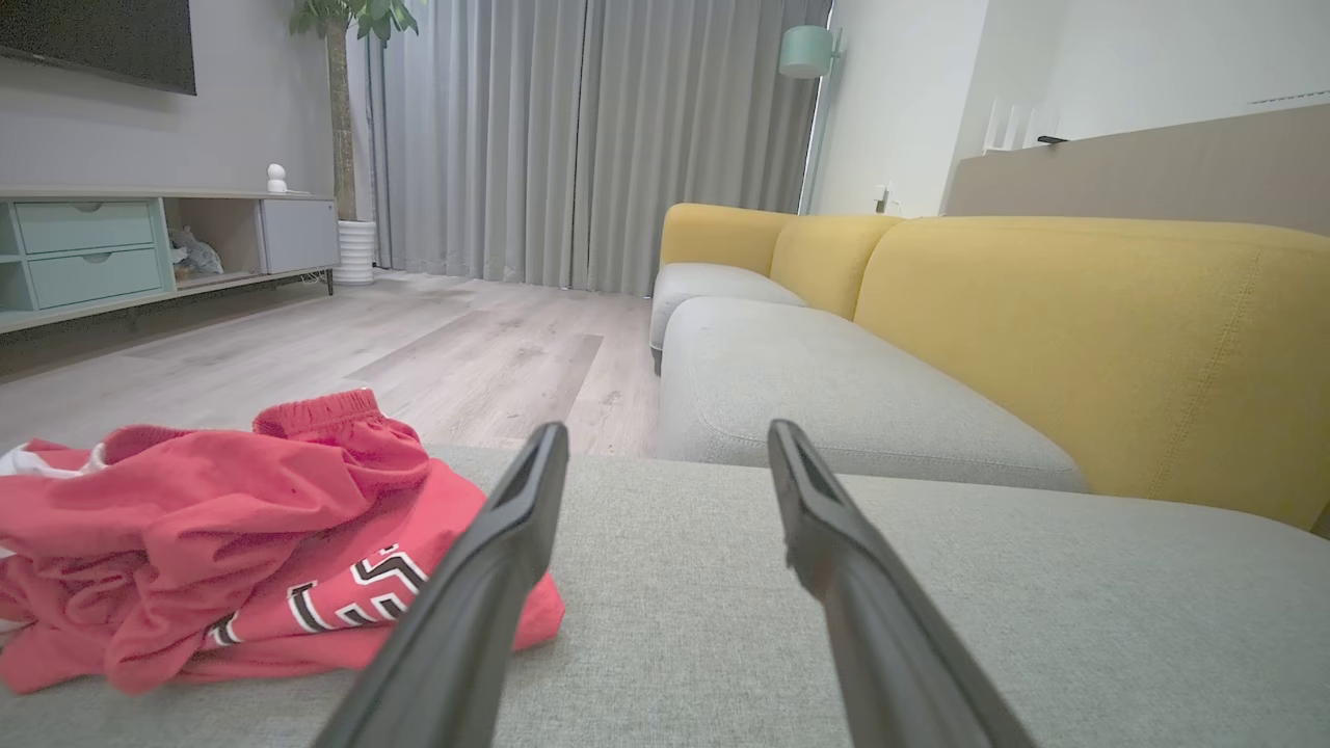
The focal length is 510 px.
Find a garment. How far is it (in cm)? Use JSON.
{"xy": [229, 541], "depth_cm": 20.4}
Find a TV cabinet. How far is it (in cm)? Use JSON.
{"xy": [126, 248], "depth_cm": 151.5}
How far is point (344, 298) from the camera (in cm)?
257.8
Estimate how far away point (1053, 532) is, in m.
0.402
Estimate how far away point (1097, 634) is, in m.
0.285
